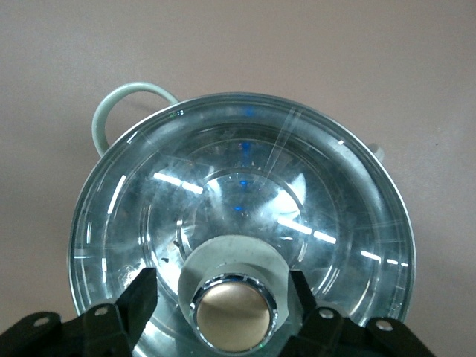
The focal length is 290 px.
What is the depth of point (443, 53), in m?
0.31
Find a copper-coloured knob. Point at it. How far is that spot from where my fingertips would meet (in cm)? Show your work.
Where the fingertips would meet: pixel (222, 290), depth: about 16.4 cm
Copper-coloured knob: pixel (232, 316), depth: about 14.1 cm
Forward = object depth - fingertip depth = 14.1 - 16.4 = -2.3 cm
Right of the fingertips: about 0.6 cm
Down from the fingertips: about 0.4 cm
Straight-line distance = sqrt(forward^2 + right^2 + down^2) = sqrt((-2.3)^2 + 0.6^2 + 0.4^2) = 2.4 cm
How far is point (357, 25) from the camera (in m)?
0.31
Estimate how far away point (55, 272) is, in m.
0.35
